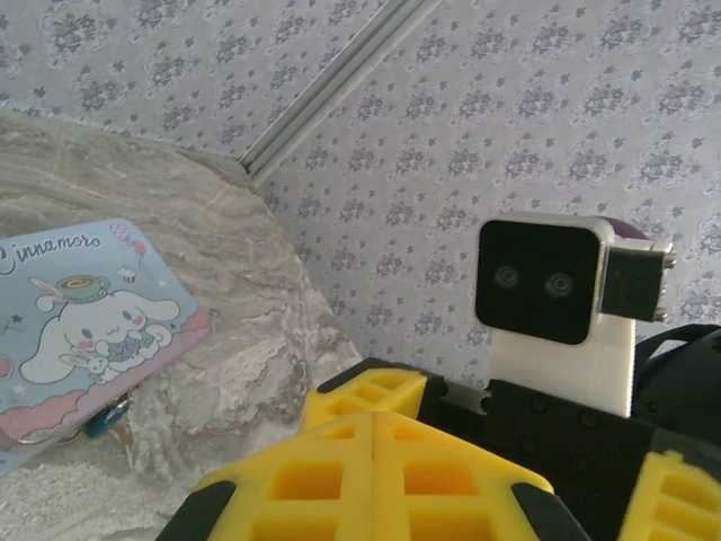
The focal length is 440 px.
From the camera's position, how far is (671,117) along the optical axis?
56.0 centimetres

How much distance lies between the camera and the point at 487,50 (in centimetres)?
65.2

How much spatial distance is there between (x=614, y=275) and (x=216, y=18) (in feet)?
1.84

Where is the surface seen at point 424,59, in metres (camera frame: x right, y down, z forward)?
(0.092, -0.334, 0.692)

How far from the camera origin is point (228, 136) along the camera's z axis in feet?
2.41

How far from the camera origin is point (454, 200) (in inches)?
27.12

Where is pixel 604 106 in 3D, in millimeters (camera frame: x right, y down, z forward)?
(322, -223, 592)

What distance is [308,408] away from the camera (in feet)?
0.43

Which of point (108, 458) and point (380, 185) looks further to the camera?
point (380, 185)

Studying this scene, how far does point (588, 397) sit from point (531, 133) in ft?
1.85

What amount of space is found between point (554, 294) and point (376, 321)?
0.62 meters

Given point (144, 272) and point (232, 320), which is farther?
point (232, 320)

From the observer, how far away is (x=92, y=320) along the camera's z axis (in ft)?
1.00

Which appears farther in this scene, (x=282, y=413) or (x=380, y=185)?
(x=380, y=185)

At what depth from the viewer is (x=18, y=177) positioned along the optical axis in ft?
1.36

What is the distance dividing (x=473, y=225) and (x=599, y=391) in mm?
548

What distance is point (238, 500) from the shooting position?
2.30 inches
